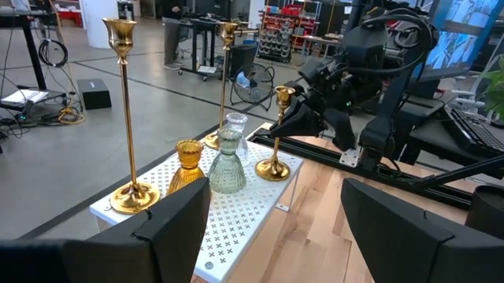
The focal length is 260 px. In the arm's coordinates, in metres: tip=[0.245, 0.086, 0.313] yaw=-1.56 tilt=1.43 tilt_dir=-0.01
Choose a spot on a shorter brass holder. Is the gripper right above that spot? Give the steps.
Shorter brass holder: pixel (273, 168)
Going straight down, the gripper lands: below the image
Offset right in the image ≈ 0.045 m
Offset up in the image ≈ 0.316 m
Image right, in the arm's axes = (cos(yaw), sin(yaw)) = (cos(-1.56), sin(-1.56)) = (0.011, -1.000)
Image up, in the arm's axes = (-sin(yaw), cos(yaw)) = (1.000, 0.011)
Move = offset right × image right + offset up × image up = 0.045 × (0.011, -1.000) + 0.316 × (1.000, 0.011) = (0.316, -0.042) m
Target = tip + move = (0.245, 0.086) + (0.316, -0.042) = (0.561, 0.044) m
Length of the move = √(0.316² + (-0.042)²) = 0.319 m
Lined up (within 0.02 m)? 0.319 ≥ 0.02, so no
